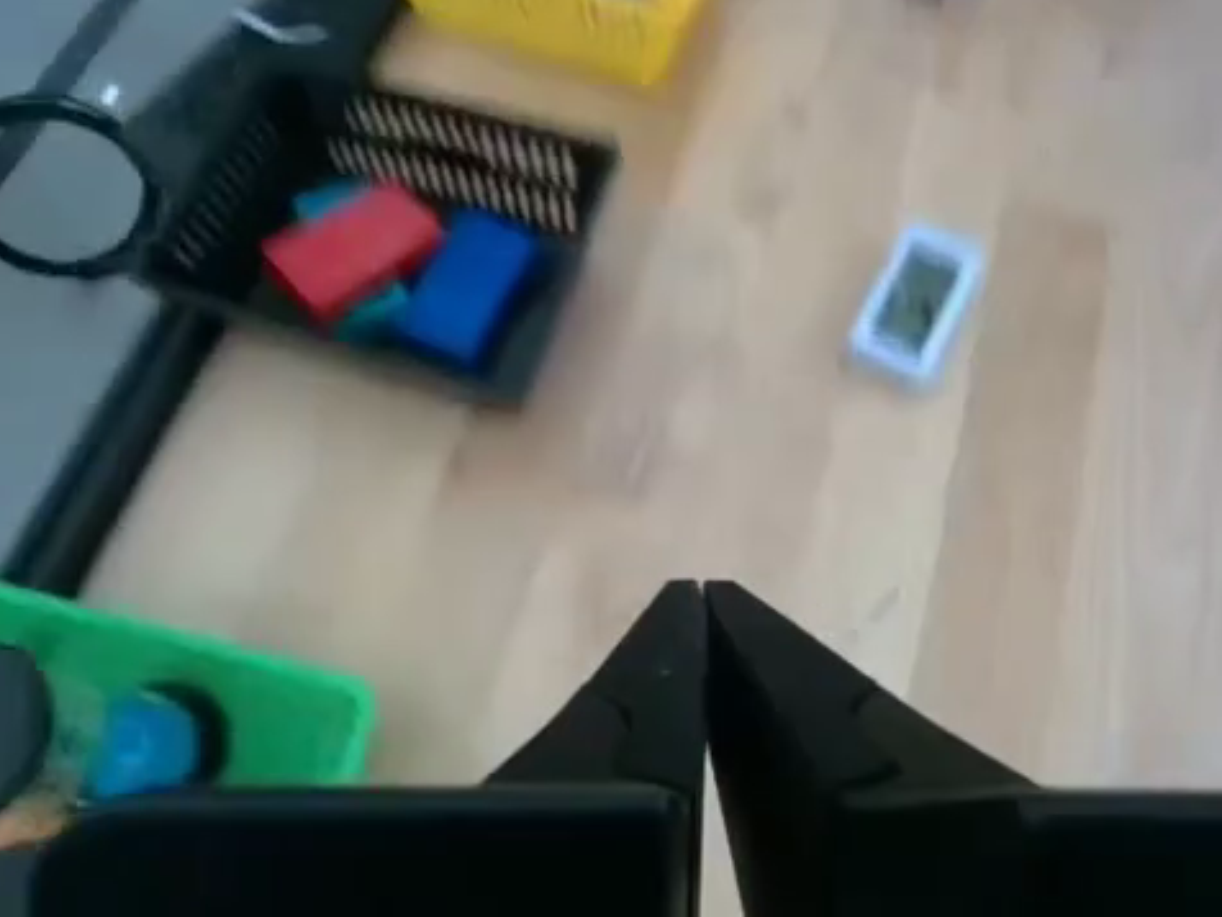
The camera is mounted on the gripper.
At what distance from the camera does the green tray appear? Measure in cm.
19.8

At what distance from the camera does the blue block appear? Measure in cm.
32.7

How wide is the blue block, for grasping purposes? Measure in cm.
3.5

